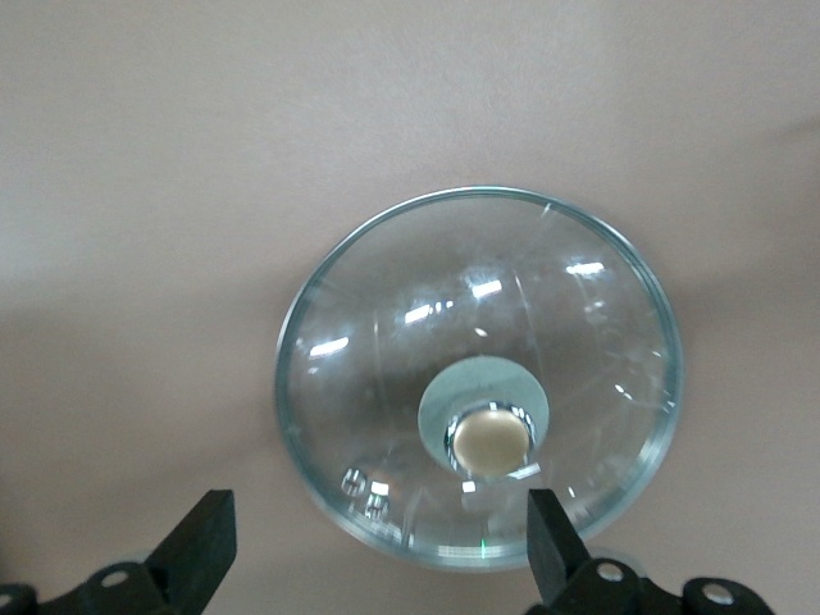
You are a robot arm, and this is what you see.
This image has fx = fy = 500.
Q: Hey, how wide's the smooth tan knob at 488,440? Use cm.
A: About 3.7 centimeters across.
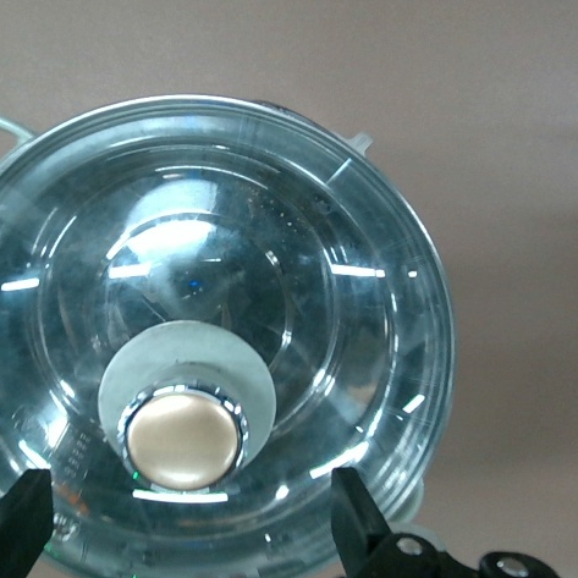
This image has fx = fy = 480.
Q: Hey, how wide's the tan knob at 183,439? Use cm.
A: About 3.8 centimeters across.
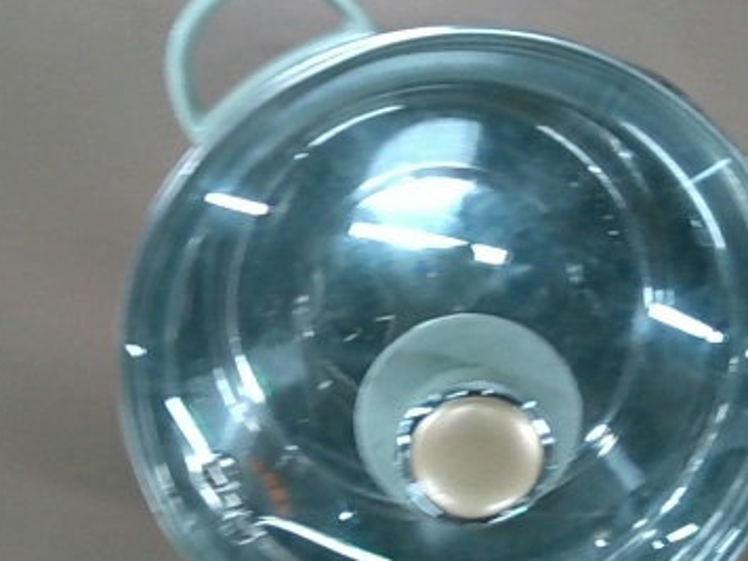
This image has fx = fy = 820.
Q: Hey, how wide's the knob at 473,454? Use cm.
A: About 3.7 centimeters across.
